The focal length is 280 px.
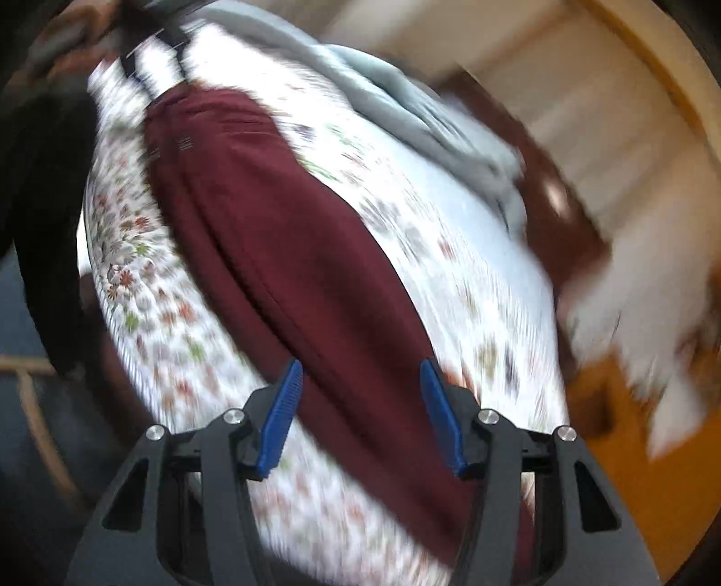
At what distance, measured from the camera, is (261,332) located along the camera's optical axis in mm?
172

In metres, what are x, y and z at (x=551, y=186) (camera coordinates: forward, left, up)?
(1.447, -1.261, 0.708)

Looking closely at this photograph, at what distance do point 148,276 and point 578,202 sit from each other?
6.828 feet

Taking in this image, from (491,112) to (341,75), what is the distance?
1374 millimetres

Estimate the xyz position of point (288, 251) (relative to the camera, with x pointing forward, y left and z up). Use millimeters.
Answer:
(200, 53, 30)

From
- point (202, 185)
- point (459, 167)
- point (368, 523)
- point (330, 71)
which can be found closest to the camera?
point (368, 523)

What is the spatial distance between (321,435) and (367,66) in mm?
1331

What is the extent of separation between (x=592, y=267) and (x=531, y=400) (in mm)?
1671

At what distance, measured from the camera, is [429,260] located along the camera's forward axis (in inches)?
16.09

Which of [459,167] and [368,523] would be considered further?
[459,167]

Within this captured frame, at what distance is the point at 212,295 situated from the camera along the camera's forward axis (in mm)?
169

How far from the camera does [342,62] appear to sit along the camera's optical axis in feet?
2.568

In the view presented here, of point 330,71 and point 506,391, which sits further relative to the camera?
point 330,71

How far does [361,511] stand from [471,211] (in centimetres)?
93.1

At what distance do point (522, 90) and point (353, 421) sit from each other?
2.209 m

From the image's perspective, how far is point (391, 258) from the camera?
0.339m

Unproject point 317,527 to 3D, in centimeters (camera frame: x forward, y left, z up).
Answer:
(12.6, 2.7, -14.4)

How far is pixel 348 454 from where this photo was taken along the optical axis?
0.164 metres

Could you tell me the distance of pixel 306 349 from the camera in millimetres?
174

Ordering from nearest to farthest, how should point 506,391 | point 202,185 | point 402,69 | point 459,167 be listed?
point 202,185
point 506,391
point 459,167
point 402,69

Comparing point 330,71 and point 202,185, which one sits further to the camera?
point 330,71

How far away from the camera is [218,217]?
0.607ft

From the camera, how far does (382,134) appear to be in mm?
774
